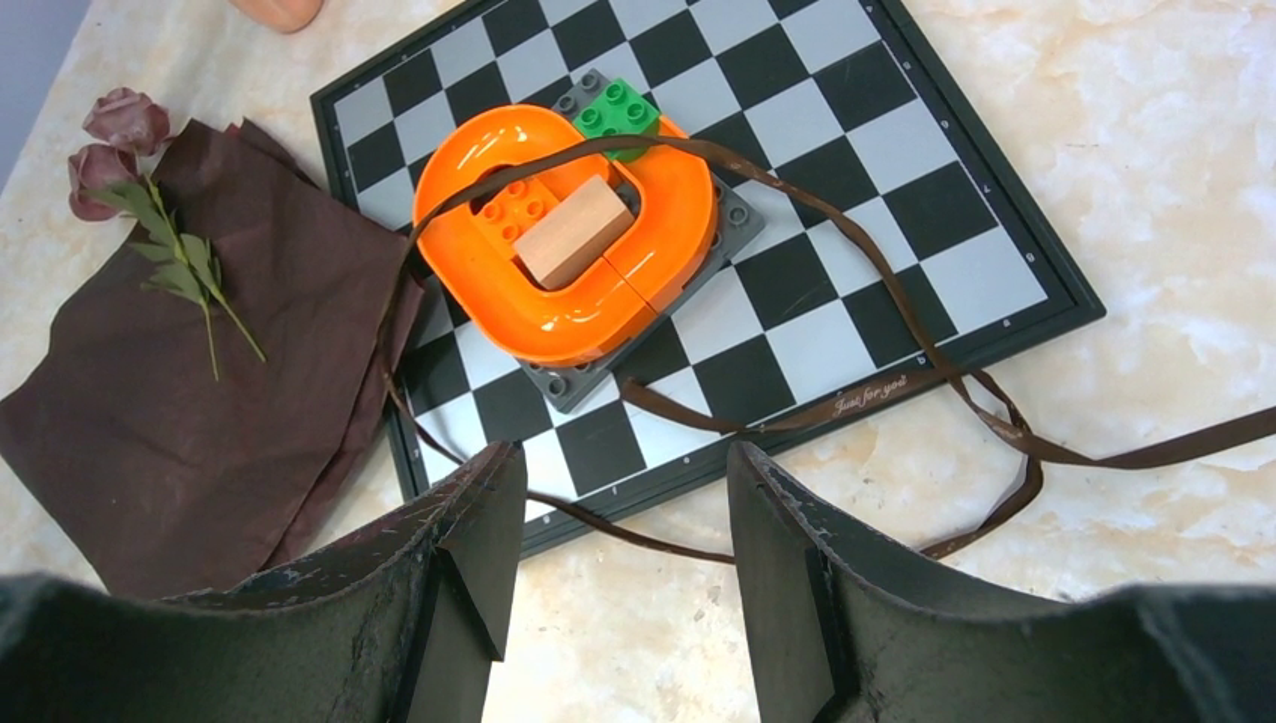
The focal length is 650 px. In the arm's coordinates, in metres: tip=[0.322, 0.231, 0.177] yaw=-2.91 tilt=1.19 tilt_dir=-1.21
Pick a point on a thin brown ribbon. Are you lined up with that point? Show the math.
Thin brown ribbon: at (861, 398)
Where the gripper would land if lowered straight down: (733, 511)
Gap right in the picture: about 0.058 m
Gap up in the picture: about 0.040 m
Picture right, in the arm's axes = (cos(yaw), sin(yaw)) = (cos(-2.91), sin(-2.91)) = (-0.973, -0.230)
Picture up, in the arm's axes = (-sin(yaw), cos(yaw)) = (0.230, -0.973)
Move = gap right * picture right + gap up * picture up = 0.058 * (-0.973, -0.230) + 0.040 * (0.230, -0.973) = (-0.047, -0.052) m
Target = tip + move = (0.322, 0.231) + (-0.047, -0.052) = (0.275, 0.179) m
Length of the move = sqrt((-0.047)^2 + (-0.052)^2) = 0.070 m
Lined up (within 0.02 m)? 0.070 >= 0.02, so no
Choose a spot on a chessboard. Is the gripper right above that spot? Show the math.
Chessboard: at (808, 82)
Where the gripper would land if lowered straight down: (733, 511)
Gap right in the picture: about 0.050 m
Gap up in the picture: about 0.196 m
Picture right, in the arm's axes = (cos(yaw), sin(yaw)) = (cos(-2.91), sin(-2.91)) = (-0.973, -0.230)
Picture up, in the arm's axes = (-sin(yaw), cos(yaw)) = (0.230, -0.973)
Move = gap right * picture right + gap up * picture up = 0.050 * (-0.973, -0.230) + 0.196 * (0.230, -0.973) = (-0.004, -0.202) m
Target = tip + move = (0.322, 0.231) + (-0.004, -0.202) = (0.318, 0.029) m
Length of the move = sqrt((-0.004)^2 + (-0.202)^2) = 0.202 m
Lined up (within 0.02 m)? 0.202 >= 0.02, so no
